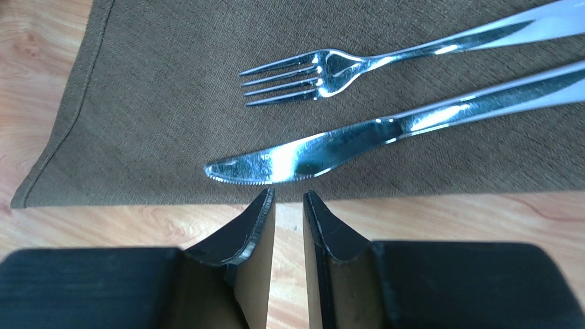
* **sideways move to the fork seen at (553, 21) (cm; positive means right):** 10.2
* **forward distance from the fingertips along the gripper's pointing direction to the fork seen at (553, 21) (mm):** 31
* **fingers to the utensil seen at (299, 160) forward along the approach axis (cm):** 2.3
